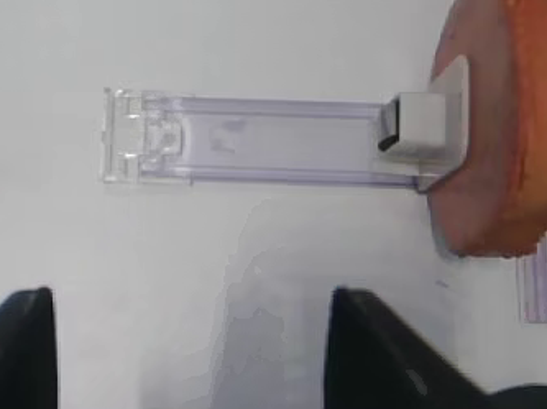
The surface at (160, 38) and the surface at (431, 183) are 0.12m apart.
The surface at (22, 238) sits 0.31m from the camera.
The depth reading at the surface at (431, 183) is 0.31m.
